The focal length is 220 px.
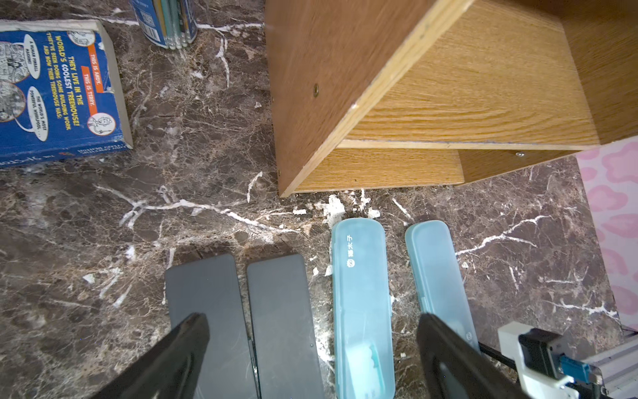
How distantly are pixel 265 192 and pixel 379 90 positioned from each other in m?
0.219

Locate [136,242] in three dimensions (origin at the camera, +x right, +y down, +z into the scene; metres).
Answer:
(-0.190, 0.044, 0.242)

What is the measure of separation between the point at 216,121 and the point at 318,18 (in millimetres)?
193

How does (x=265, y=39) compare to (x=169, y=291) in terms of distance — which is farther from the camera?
(x=265, y=39)

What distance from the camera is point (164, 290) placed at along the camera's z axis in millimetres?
242

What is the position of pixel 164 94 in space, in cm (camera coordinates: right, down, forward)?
(-18.2, -12.1, 27.7)

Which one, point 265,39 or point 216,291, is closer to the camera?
point 216,291

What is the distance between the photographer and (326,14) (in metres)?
0.134

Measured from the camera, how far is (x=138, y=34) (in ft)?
0.917

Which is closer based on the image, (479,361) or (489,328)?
(479,361)

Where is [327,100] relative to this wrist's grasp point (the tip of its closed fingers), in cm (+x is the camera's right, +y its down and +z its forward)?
(0.9, -10.5, 3.8)

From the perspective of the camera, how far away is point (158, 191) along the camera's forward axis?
0.257 m

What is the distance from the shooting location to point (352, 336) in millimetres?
275

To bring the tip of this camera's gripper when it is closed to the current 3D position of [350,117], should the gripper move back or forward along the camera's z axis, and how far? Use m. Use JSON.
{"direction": "forward", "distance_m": 0.019}

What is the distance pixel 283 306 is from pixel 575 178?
0.704m

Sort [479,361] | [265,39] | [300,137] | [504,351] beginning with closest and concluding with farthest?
[479,361]
[300,137]
[504,351]
[265,39]

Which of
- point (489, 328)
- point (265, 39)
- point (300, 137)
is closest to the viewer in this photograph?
point (300, 137)

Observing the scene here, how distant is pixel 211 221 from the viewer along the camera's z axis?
0.268 m

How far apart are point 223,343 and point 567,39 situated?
1.573 feet

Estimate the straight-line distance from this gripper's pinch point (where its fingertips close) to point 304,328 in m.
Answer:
0.180

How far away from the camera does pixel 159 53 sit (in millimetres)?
283

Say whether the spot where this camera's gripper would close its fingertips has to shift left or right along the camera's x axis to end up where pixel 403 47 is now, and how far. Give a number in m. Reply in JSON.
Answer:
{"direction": "right", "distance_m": 0.031}

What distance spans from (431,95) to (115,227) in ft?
1.069

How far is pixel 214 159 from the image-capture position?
0.923 feet

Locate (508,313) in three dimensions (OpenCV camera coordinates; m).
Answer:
(0.338, 0.184, 0.381)

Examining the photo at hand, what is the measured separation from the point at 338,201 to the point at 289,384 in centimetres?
21.0

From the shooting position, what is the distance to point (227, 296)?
0.235 m
